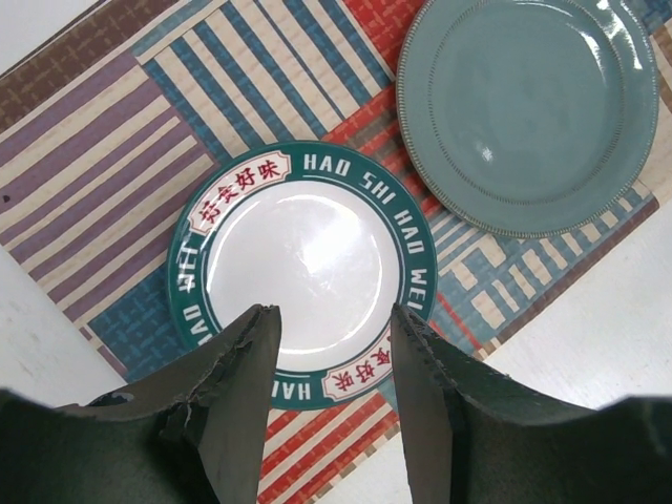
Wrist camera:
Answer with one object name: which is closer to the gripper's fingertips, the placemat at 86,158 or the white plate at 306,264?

the white plate

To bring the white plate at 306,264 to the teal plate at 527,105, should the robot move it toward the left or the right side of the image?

right

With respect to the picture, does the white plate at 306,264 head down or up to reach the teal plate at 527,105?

up

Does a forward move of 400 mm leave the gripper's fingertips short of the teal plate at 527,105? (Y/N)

N

